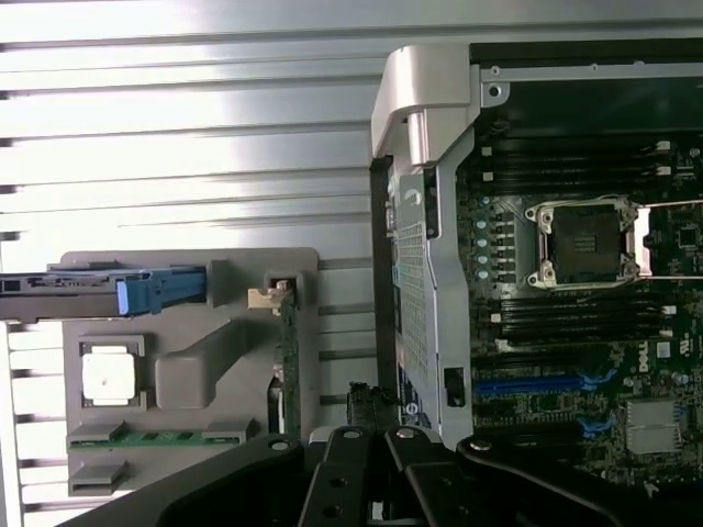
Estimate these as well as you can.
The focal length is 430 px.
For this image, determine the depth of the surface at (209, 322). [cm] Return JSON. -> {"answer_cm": 37.0}
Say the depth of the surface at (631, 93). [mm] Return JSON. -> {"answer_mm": 249}
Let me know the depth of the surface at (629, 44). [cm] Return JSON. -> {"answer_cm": 21.2}
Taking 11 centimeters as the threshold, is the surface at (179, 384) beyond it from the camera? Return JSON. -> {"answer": true}
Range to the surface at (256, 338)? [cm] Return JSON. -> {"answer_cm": 37.3}
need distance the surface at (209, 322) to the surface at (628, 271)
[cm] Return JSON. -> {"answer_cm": 35.9}
